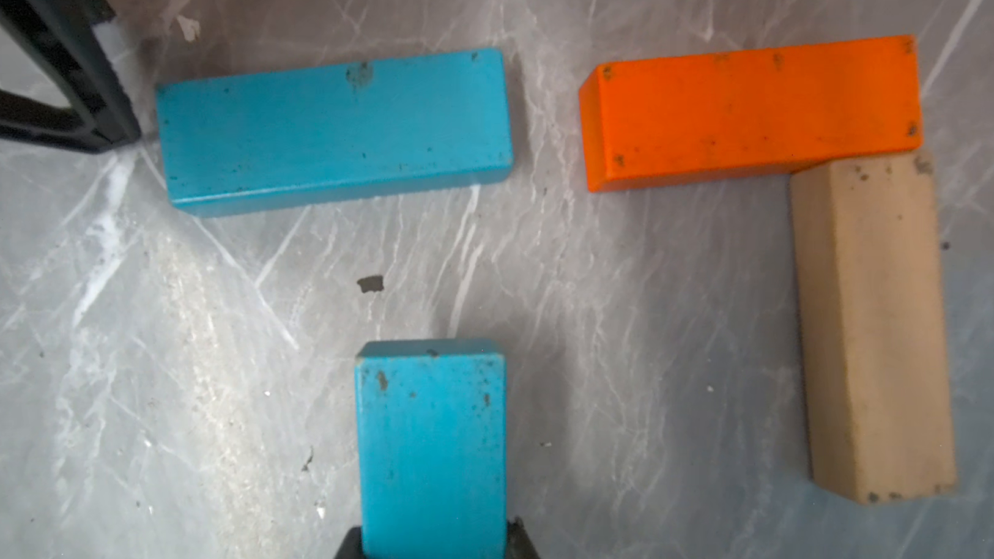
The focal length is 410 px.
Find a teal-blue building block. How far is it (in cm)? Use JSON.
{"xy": [397, 126], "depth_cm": 10.6}
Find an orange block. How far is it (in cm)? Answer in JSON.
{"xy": [772, 111], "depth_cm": 11.0}
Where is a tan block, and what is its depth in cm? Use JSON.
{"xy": [862, 202], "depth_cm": 11.1}
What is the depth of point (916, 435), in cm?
11.3
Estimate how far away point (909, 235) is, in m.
0.112
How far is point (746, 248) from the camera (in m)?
0.125
